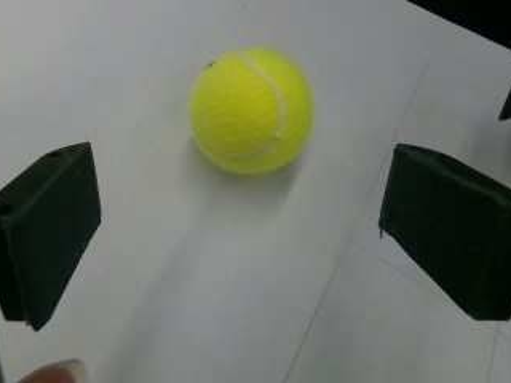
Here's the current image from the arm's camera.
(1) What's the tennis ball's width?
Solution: about 6.1 centimeters
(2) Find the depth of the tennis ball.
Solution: about 15.6 centimeters
